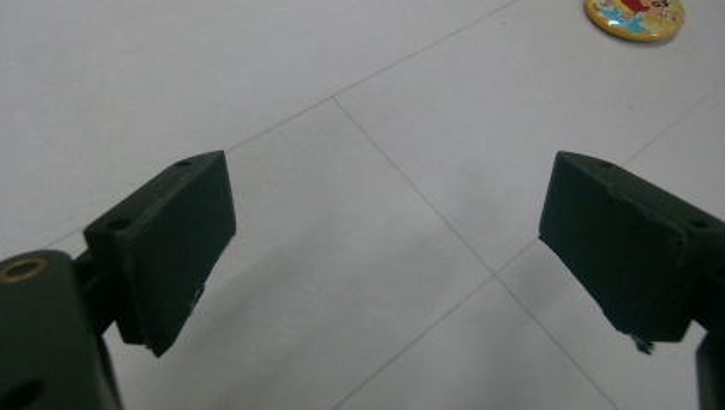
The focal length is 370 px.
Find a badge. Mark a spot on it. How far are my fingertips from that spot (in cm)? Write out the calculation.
Where the fingertips would meet: pixel (378, 189), depth ≈ 10.8 cm
Badge: pixel (635, 16), depth ≈ 17.3 cm
Forward = object depth - fingertip depth = 17.3 - 10.8 = 6.5 cm
Right of the fingertips ≈ 12.3 cm
Down from the fingertips ≈ -8.4 cm
Straight-line distance = sqrt(forward^2 + right^2 + down^2) = sqrt(6.5^2 + 12.3^2 + (-8.4)^2) = 16.3 cm
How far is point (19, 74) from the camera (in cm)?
15.2
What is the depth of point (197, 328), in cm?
10.9
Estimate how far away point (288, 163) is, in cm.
13.7
